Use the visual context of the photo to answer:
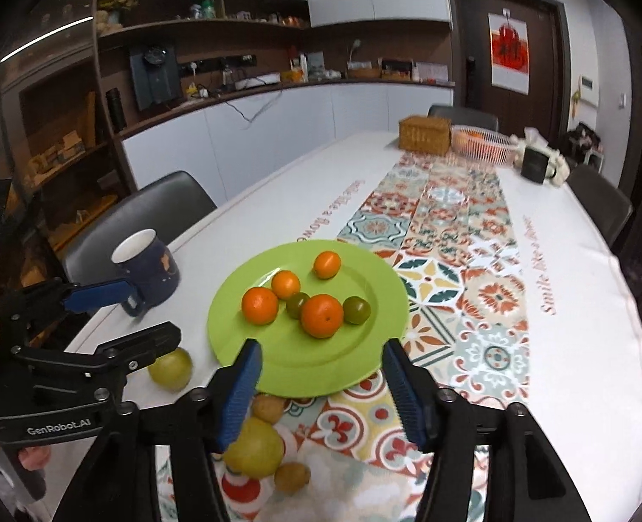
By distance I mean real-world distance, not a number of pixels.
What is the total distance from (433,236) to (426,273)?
92 mm

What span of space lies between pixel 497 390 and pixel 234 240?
427 millimetres

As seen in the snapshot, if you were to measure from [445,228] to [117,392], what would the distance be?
0.45 metres

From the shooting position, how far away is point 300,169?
0.68m

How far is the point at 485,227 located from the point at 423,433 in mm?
432

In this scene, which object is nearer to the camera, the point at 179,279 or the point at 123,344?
the point at 123,344

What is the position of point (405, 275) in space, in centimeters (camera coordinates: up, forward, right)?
(-1.7, 32.2, 10.7)

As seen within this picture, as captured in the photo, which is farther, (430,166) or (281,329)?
(430,166)

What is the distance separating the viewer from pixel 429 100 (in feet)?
4.66

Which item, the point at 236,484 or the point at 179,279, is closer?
the point at 236,484

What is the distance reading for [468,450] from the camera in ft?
0.16

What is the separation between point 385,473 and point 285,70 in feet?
7.91

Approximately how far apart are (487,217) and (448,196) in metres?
0.10

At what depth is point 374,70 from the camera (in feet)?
5.05

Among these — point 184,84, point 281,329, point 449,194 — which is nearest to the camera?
point 281,329

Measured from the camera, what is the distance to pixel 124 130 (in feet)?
2.07

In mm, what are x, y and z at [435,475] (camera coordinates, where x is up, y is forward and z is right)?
(-53, 44, 29)

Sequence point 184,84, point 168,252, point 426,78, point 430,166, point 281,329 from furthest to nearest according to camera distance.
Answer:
point 426,78 → point 184,84 → point 430,166 → point 168,252 → point 281,329

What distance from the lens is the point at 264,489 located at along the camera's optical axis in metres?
0.14

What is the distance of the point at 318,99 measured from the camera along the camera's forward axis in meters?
1.54

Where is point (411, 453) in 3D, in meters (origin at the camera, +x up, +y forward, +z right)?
(-0.153, 0.159, 0.073)

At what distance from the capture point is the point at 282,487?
0.442 feet

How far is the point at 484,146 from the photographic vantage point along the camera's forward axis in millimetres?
643
